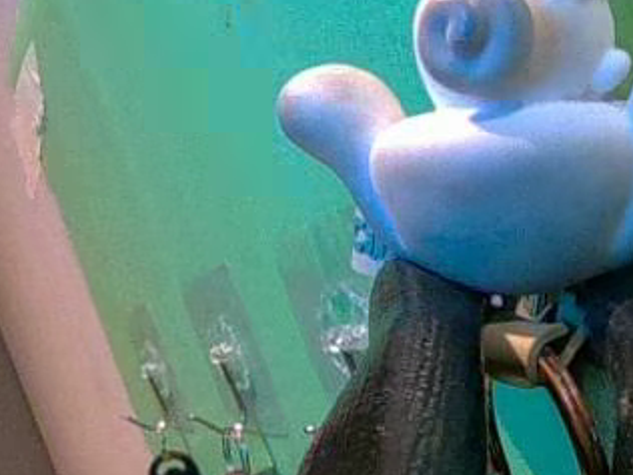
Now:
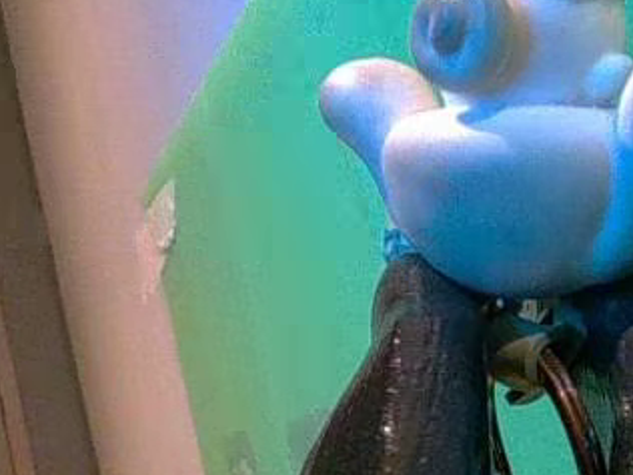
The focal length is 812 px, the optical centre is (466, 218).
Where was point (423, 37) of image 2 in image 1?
moved
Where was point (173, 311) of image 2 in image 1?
[58, 197]
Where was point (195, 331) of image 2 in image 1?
[82, 212]
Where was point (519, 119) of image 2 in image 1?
moved
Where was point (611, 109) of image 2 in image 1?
moved
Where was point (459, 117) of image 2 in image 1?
moved
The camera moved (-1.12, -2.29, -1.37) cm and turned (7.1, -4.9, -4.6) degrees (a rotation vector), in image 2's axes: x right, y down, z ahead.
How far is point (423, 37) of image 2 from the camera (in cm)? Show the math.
In image 1: it moved, so can't triangulate
Estimated depth ≈ 8.5 cm
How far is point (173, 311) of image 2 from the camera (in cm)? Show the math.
In image 1: (58, 197)
Lens distortion: small
Corrected for the turn = (58, 197) rotated by (-7.1, 4.9, 4.6) degrees = (140, 268)
Shift in y = 268 − 311 = -43 px
Pixels from centre = 268 − 218 = 50 px
Depth = (focal length × move down − pixels from centre × move ahead) ÷ shift = (812 × (-2.29) − 50 × (-1.37)) ÷ (-43) = (-1859.48 − (-68.5)) ÷ (-43) = -1790.98 ÷ (-43) = 41.7 cm
